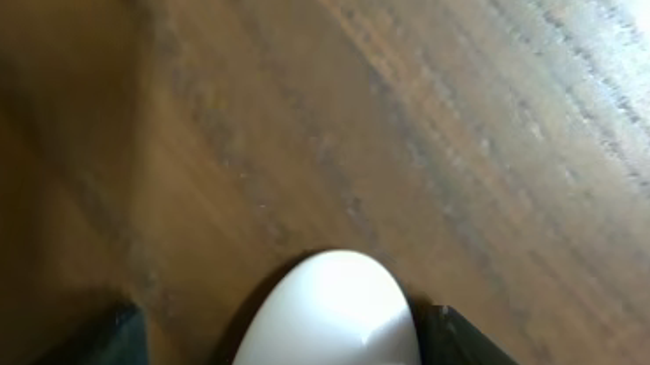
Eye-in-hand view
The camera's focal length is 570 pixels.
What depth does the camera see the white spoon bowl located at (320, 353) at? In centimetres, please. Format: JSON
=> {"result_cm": 9.6}
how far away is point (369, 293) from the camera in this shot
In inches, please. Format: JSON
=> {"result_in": 3.8}
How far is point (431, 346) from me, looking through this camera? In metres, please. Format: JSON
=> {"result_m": 0.099}
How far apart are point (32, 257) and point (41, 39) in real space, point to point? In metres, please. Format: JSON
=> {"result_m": 0.038}
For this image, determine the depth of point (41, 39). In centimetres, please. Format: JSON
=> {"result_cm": 9.0}
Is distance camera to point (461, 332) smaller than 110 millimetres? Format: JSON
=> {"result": true}
